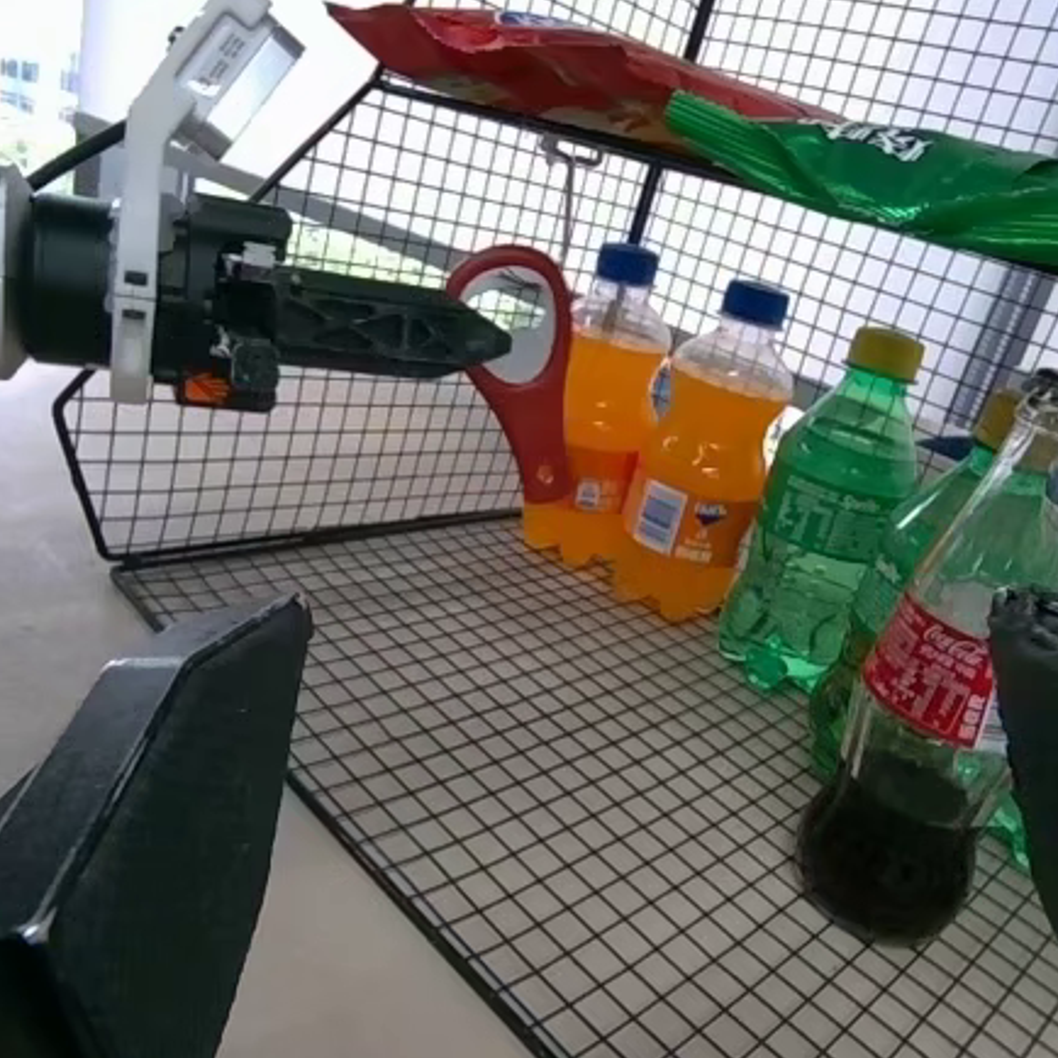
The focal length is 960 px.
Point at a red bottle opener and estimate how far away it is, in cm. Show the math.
Location: (522, 393)
Edges: (477, 386), (567, 363)
Apparent size = √((567 − 477)² + (386 − 363)²) = 93 px
Actual size ≈ 3.3 cm
Depth = focal length × actual size ÷ apparent size = 960 × 3.3 ÷ 93 = 34.1 cm
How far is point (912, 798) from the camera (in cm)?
27.6
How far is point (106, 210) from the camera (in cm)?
27.3
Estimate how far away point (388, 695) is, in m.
0.34
